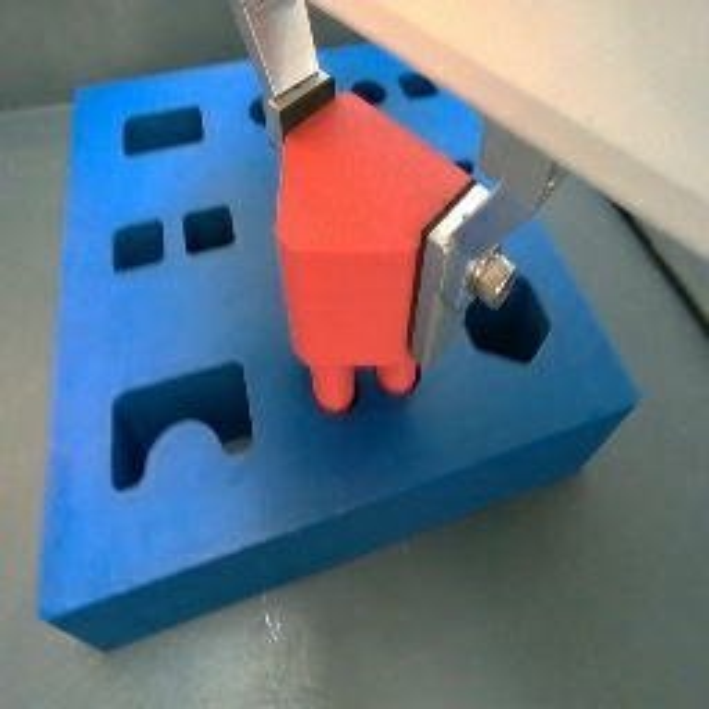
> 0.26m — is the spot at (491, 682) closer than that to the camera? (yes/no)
Yes.
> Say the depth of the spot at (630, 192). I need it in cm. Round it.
About 6cm.
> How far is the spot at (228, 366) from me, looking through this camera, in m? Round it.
About 0.18m.
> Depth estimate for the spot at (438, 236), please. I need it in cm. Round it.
About 11cm.
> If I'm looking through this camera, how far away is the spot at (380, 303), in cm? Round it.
About 12cm.
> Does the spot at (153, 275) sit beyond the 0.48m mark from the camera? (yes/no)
No.
